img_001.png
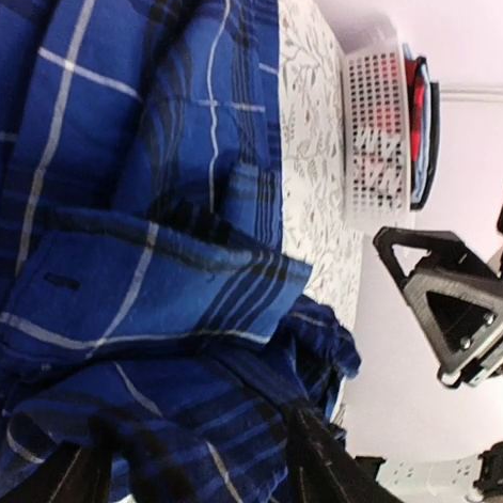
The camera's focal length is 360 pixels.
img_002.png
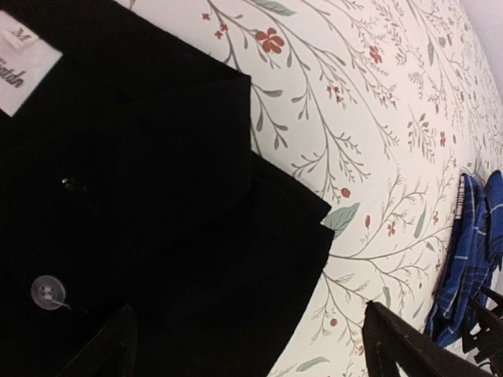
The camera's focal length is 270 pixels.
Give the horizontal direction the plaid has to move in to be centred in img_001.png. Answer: right
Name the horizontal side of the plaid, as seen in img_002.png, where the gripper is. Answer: left
